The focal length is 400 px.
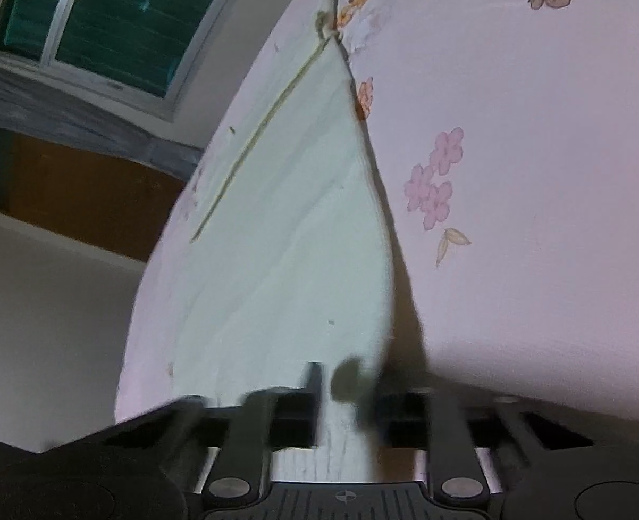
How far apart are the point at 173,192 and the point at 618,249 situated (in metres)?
2.694

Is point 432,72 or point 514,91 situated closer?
point 514,91

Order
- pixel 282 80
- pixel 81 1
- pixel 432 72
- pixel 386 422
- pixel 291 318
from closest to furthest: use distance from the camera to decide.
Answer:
1. pixel 386 422
2. pixel 432 72
3. pixel 291 318
4. pixel 282 80
5. pixel 81 1

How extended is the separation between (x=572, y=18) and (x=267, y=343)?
258mm

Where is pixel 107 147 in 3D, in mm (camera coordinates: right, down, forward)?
(-1285, -686, 2084)

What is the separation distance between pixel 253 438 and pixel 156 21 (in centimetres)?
243.7

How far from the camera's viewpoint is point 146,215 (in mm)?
2623

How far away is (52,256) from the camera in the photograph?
253.1cm

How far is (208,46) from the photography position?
196.5cm

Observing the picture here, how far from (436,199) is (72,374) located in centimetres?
267.1

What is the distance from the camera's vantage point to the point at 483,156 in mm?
150

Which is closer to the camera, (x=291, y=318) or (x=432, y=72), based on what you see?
(x=432, y=72)

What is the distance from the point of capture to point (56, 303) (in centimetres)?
234.6

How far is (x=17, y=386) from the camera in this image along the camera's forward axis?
183.4 cm

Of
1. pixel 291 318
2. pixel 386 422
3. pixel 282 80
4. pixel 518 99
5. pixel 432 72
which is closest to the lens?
pixel 386 422

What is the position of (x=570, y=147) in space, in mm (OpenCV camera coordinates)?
(85, -40, 113)

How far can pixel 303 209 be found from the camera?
282mm

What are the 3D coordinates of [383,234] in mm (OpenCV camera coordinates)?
(31, -13, 192)

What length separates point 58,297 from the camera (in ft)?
7.819

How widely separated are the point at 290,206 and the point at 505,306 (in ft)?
0.693

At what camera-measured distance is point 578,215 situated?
0.345ft

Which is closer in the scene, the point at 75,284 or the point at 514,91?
the point at 514,91

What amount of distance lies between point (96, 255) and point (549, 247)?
3.231 m
